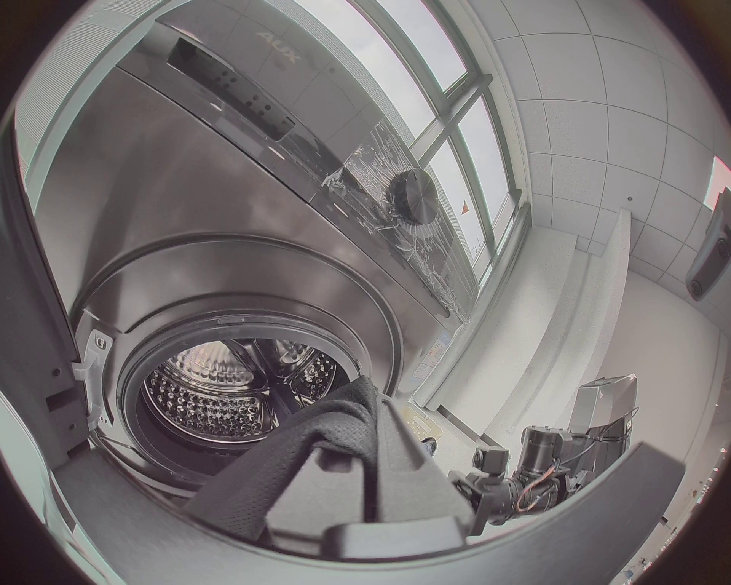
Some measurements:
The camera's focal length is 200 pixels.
Q1. Which sits further from the lens, point [265, 184] or point [473, 398]?
A1. point [473, 398]

Q2. Which sits further from the lens, point [442, 329] or point [390, 147]?
A2. point [442, 329]

Q3. Which sits further from the lens, point [459, 300] or point [448, 272]?
A3. point [459, 300]

Q4. What depth does the camera see point [433, 300] at? (Unit: inches)
A4. 11.2

